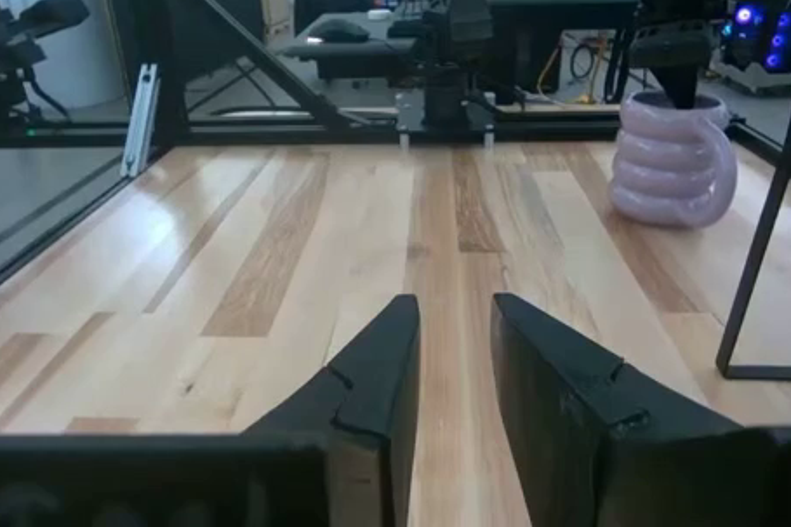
How far are the gripper fingertips from the handle @ 701,213 in cm? Round it. Answer in a sentence.
Answer:
The distance from the fingertips to the handle @ 701,213 is 45 cm.
